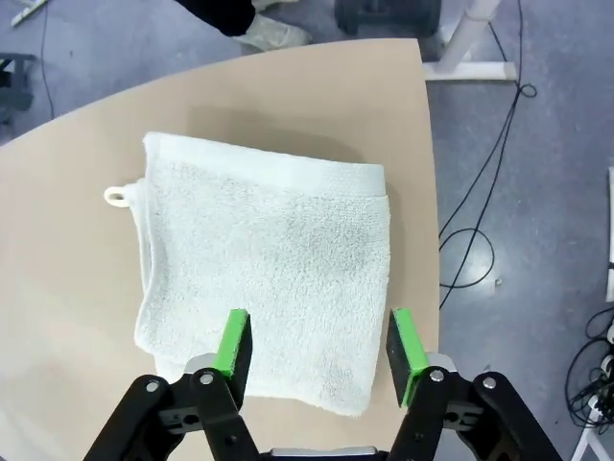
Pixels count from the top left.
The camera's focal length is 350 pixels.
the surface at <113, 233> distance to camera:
26.2 centimetres
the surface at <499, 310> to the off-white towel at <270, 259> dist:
113.3 centimetres
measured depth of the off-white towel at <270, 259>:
20.3 centimetres
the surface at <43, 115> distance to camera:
129.6 centimetres
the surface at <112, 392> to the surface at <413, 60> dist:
39.9 centimetres
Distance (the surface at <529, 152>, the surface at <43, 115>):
211.4 centimetres
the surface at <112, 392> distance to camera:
29.5 centimetres
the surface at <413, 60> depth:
20.2 centimetres
